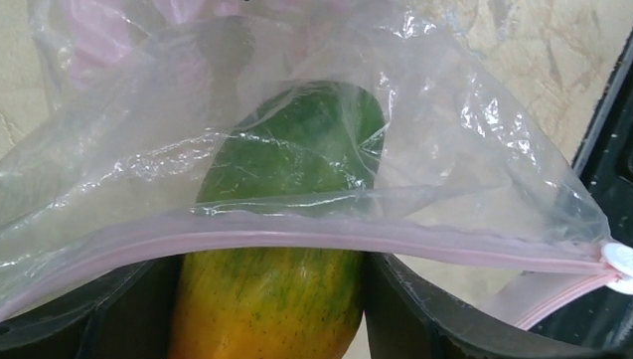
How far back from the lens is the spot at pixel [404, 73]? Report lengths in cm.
26.7 cm

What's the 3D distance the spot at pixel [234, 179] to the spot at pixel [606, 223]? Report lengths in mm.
279 mm

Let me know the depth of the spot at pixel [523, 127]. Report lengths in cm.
28.8 cm

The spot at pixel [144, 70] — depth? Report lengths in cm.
22.5 cm

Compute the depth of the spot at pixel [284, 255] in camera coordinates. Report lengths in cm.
11.8 cm

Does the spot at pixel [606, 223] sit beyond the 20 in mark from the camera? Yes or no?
No

